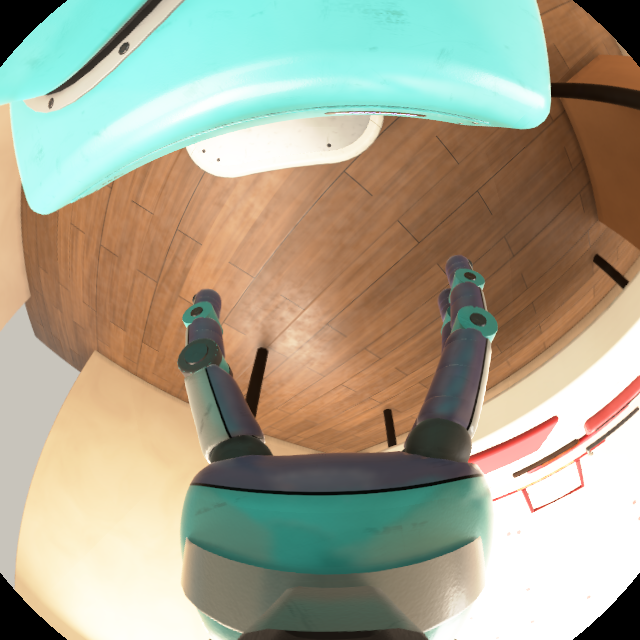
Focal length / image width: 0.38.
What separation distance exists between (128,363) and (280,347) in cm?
116.4

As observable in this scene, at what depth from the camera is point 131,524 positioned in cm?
77.5

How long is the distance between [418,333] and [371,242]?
1.691 feet

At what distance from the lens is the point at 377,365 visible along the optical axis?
4.049ft

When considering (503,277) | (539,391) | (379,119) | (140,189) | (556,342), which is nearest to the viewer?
(539,391)

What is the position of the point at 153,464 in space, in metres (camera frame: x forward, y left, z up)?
(1.138, 1.076, -0.934)

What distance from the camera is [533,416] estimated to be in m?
0.155

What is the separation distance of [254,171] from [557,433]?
0.757 metres

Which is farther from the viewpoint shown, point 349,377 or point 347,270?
point 349,377

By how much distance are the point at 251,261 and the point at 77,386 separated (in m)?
1.524

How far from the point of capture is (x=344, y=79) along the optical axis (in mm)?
52

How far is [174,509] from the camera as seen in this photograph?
3.386 feet

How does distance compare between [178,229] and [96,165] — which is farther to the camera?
[178,229]

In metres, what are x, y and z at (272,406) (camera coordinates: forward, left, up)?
(1.540, 0.315, -0.573)

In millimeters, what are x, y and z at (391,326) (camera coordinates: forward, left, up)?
(1054, -316, -29)

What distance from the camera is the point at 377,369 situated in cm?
125.7

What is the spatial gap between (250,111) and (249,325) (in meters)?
1.043

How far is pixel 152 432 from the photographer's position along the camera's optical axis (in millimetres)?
1268

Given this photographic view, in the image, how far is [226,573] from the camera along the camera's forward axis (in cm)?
1.8

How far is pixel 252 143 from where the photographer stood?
0.399 m

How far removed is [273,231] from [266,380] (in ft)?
2.827

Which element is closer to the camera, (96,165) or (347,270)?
(96,165)

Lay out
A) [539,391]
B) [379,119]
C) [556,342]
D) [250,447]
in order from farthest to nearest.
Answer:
[556,342] > [379,119] > [539,391] > [250,447]
